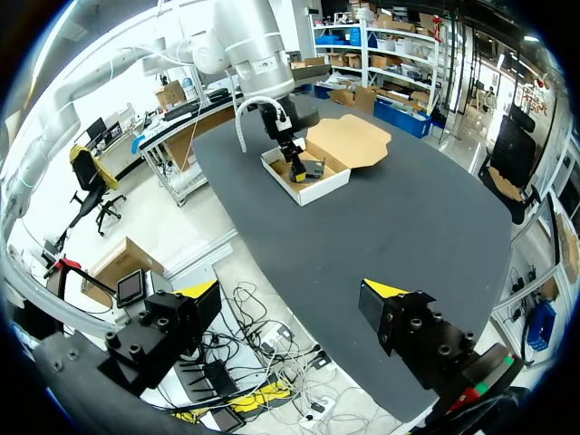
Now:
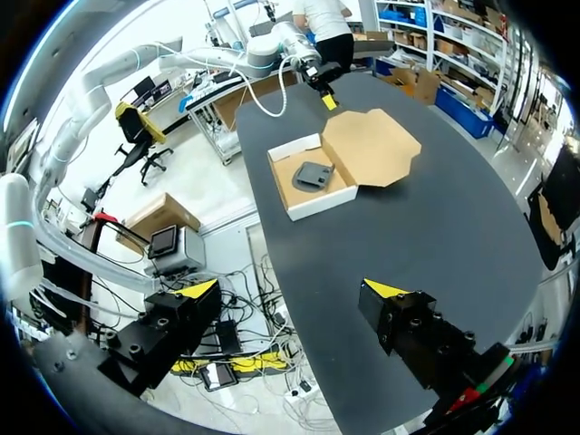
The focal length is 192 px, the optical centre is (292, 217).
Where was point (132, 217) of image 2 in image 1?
[95, 266]
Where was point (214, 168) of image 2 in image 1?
[169, 210]
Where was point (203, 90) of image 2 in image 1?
[154, 129]
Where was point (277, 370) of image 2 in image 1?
[283, 399]
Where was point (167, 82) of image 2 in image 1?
[117, 125]
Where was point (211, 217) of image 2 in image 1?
[173, 262]
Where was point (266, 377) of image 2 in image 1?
[273, 410]
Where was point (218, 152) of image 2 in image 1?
[172, 193]
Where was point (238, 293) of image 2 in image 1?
[218, 330]
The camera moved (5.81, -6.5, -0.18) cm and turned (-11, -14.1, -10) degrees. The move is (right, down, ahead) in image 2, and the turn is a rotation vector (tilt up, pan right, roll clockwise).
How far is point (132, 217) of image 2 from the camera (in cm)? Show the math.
Match in image 1: (95, 266)
Lens distortion: too large to triangulate
Depth by eye ≈ 109.1 cm
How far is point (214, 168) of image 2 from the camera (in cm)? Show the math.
Match in image 1: (169, 210)
Lens distortion: too large to triangulate
Depth by eye ≈ 177.1 cm
